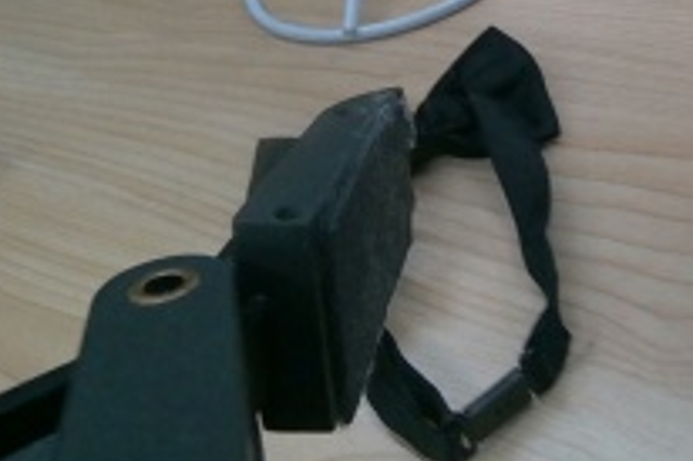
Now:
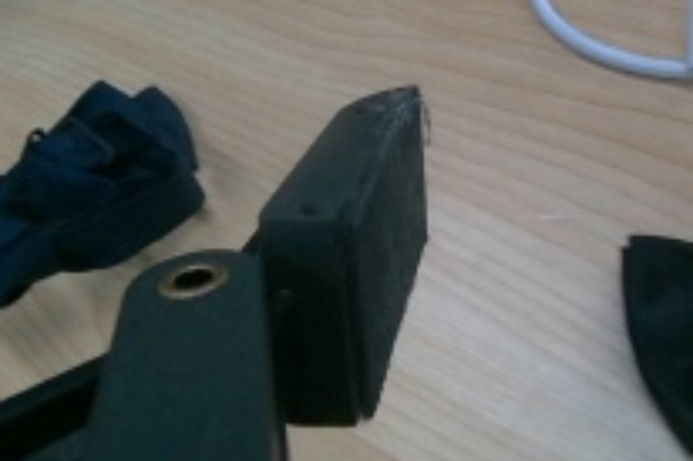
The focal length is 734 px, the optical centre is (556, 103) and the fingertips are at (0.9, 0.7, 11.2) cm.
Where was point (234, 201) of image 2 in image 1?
out of view
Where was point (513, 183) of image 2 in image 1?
[206, 130]
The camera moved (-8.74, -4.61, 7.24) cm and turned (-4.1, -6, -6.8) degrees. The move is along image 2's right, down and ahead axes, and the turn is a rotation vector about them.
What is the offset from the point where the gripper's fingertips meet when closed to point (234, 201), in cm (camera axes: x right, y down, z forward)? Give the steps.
Same point in image 1: out of view, so can't triangulate
Depth ~ 22.1 cm
Right of the camera = (x - centre x) * depth / focal length = (234 - 556) * 22.1 / 734 = -9.7 cm
Down from the camera = (y - centre y) * depth / focal length = (201 - 103) * 22.1 / 734 = 3.0 cm
Offset = (right, down, depth) - fingertips = (-9.7, 3.0, 22.1) - (0.9, 0.7, 11.2) = (-10.6, 2.3, 10.9) cm
Between the fingers? no
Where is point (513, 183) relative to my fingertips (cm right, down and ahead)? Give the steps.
Same point in image 1: (206, 130)
Lens distortion: small
Corrected for the turn = (206, 130) rotated by (4.1, 6, 6.8) degrees = (298, 42)
Parallax in x = 298 - 513 = -215 px
Pixels from centre = 298 - 556 = -258 px
Depth = (focal length * move right - pixels from centre * move ahead) / parallax = (734 * (-8.74) - (-258) * 7.24) / (-215) = (-6415.16 - (-1867.92)) / (-215) = -4547.24 / (-215) = 21.1 cm
Right of the camera = (x - centre x) * depth / focal length = (513 - 556) * 21.1 / 734 = -1.2 cm
Down from the camera = (y - centre y) * depth / focal length = (183 - 103) * 21.1 / 734 = 2.3 cm
Offset = (right, down, depth) - fingertips = (-1.2, 2.3, 21.1) - (0.9, 0.7, 11.2) = (-2.1, 1.6, 9.9) cm
Between the fingers? no
